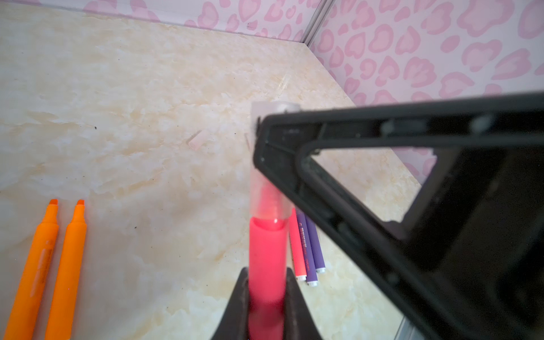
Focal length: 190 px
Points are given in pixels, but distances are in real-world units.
How much distance lies between the spot at pixel (212, 325) and the spot at pixel (91, 217), point to point? about 6.8in
How far does the spot at pixel (377, 27) sit from the spot at pixel (213, 198)? about 27.5in
What is the depth value of the spot at pixel (212, 325)? about 8.2in
Estimate how far from the lens the spot at pixel (152, 304) is. about 7.7in
